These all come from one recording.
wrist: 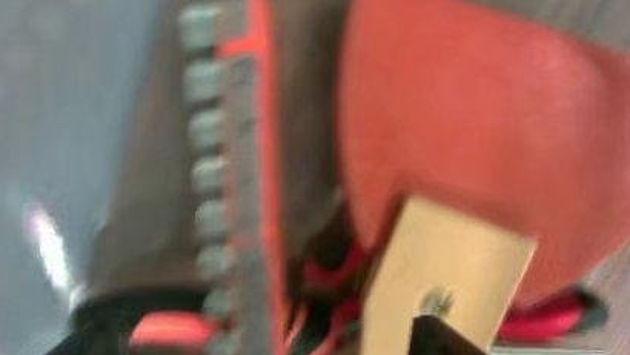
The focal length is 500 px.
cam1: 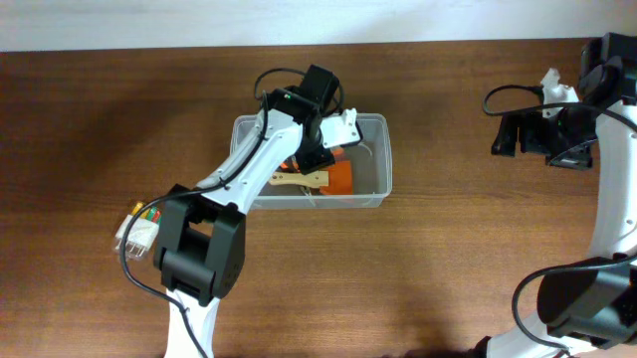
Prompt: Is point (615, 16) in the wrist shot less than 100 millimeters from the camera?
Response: nope

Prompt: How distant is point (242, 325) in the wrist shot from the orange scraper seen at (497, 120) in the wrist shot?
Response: roughly 86 millimeters

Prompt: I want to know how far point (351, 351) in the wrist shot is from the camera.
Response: roughly 140 millimeters

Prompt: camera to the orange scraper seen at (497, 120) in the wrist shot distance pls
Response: roughly 124 millimeters

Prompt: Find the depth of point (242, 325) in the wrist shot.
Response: roughly 139 millimeters

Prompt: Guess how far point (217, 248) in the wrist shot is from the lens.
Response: roughly 139 millimeters

